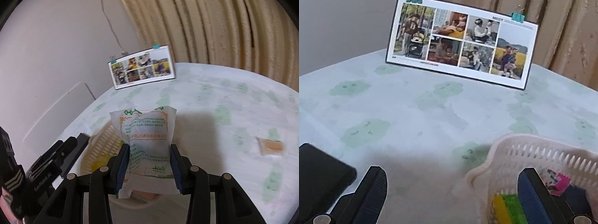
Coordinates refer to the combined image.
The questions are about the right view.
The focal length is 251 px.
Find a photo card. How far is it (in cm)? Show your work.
Pixel: (462, 42)
Opposite edges: (391, 28), (530, 55)
Size in the image = √((530 - 391)² + (55 - 28)²) = 142 px
Actual size ≈ 28.9 cm
Depth = focal length · actual size / size in the image = 251 · 28.9 / 142 = 51.1 cm
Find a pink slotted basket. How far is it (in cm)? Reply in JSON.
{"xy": [564, 164], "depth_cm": 23.1}
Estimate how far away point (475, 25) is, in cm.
47.6
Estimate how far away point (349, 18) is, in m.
0.91
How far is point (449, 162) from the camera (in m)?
0.28
